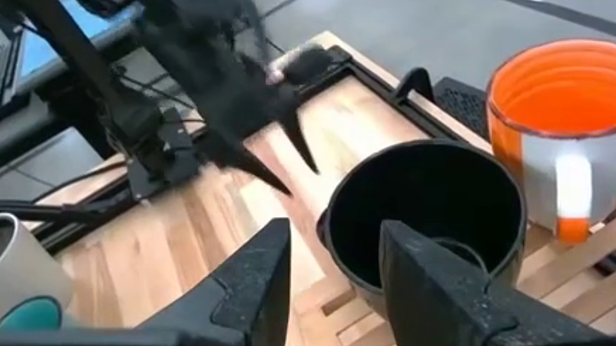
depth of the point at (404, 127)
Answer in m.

0.681 m

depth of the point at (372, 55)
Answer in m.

2.392 m

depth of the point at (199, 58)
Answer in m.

0.384 m

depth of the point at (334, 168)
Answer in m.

0.678 m

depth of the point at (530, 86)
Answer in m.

0.295 m

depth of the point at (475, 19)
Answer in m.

2.306 m

